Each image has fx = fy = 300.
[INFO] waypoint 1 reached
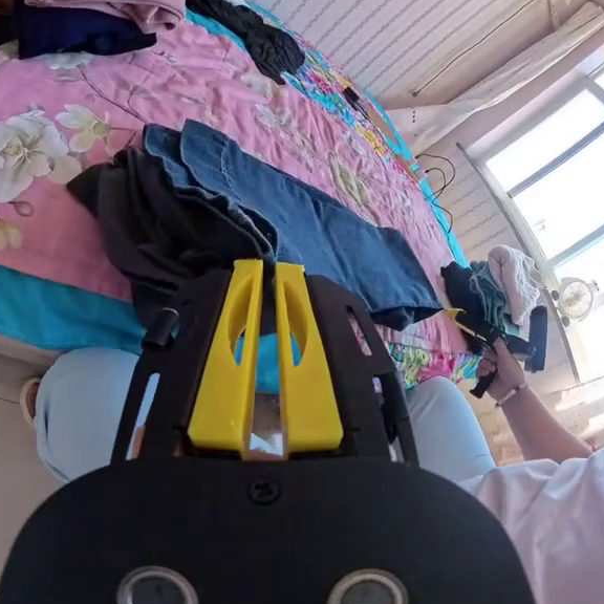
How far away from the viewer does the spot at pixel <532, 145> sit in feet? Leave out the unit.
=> 6.4
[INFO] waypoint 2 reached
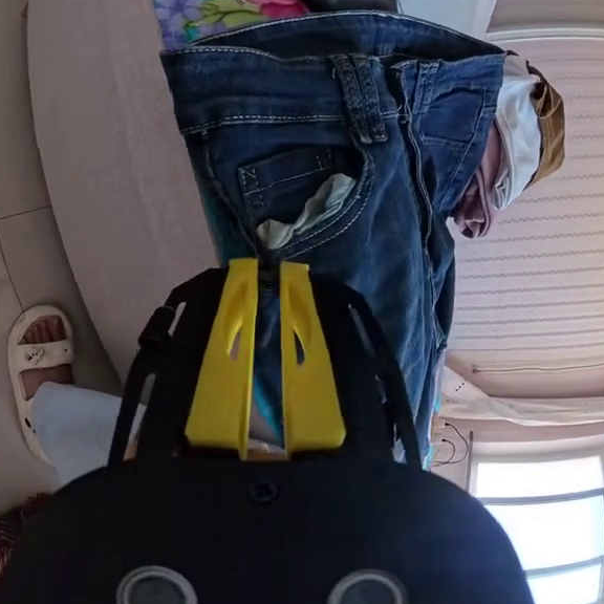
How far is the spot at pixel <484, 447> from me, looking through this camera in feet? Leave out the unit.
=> 7.9
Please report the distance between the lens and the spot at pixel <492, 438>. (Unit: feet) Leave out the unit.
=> 7.8
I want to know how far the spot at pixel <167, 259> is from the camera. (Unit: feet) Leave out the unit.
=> 0.8
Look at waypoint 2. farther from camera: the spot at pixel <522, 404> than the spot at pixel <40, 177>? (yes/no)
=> yes
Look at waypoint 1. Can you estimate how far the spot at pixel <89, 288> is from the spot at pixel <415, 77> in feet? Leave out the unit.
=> 9.5
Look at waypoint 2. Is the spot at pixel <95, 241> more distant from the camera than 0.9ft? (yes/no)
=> yes
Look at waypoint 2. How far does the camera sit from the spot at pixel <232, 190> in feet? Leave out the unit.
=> 0.6
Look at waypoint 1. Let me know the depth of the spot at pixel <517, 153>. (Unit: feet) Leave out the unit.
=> 6.7
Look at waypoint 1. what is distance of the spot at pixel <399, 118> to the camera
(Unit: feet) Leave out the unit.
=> 7.2
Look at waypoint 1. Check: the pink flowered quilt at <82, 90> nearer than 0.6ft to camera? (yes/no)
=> no
